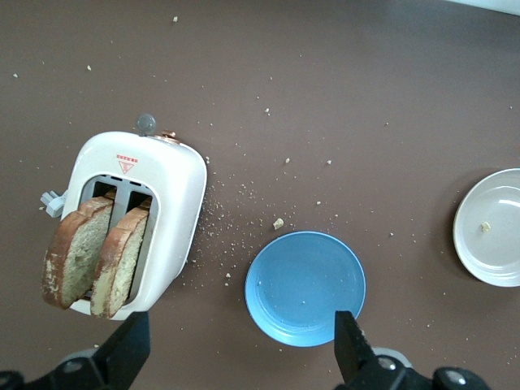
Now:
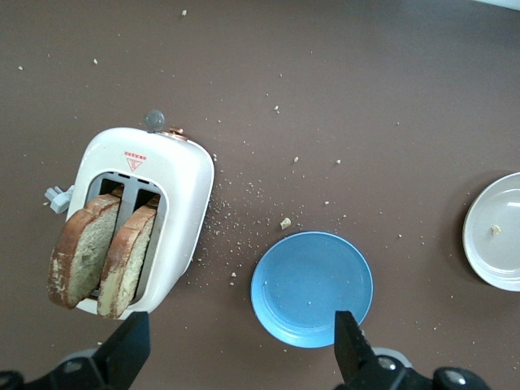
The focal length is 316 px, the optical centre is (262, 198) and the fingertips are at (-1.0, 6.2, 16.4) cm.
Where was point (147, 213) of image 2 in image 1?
[139, 214]
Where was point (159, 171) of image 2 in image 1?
[151, 174]
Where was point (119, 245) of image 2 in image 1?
[110, 246]
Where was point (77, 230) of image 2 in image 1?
[70, 231]
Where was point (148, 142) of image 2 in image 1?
[139, 145]
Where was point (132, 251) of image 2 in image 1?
[124, 251]
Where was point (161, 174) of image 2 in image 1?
[152, 176]
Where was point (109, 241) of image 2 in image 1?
[102, 242]
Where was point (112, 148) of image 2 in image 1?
[104, 151]
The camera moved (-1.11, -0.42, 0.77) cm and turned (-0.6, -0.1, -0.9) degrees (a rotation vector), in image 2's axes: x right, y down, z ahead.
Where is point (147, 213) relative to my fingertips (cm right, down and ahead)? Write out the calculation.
In image 1: (139, 214)
Lens distortion: small
Without the rotation = (139, 214) rotated by (0.6, 0.1, 0.9) degrees = (139, 209)
Disparity in x = 139 - 147 = -8 px, too small to triangulate
Depth ≈ 33.5 cm
Right of the camera = (x - centre x) * depth / focal length = (147 - 262) * 33.5 / 316 = -12.2 cm
Down from the camera = (y - centre y) * depth / focal length = (213 - 198) * 33.5 / 316 = 1.6 cm
Offset = (right, down, depth) - fingertips = (-12.2, 1.6, 33.5) - (-1.0, 6.2, 16.4) = (-11.2, -4.6, 17.1) cm
Between the fingers? no
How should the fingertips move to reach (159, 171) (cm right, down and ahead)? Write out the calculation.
In image 1: (151, 174)
Lens distortion: small
Without the rotation = (151, 174) rotated by (0.6, 0.1, 0.9) degrees = (152, 169)
Disparity in x = 152 - 159 = -7 px, too small to triangulate
Depth ≈ 34.1 cm
Right of the camera = (x - centre x) * depth / focal length = (159 - 262) * 34.1 / 316 = -11.1 cm
Down from the camera = (y - centre y) * depth / focal length = (171 - 198) * 34.1 / 316 = -2.9 cm
Offset = (right, down, depth) - fingertips = (-11.1, -2.9, 34.1) - (-1.0, 6.2, 16.4) = (-10.1, -9.1, 17.7) cm
Between the fingers? no
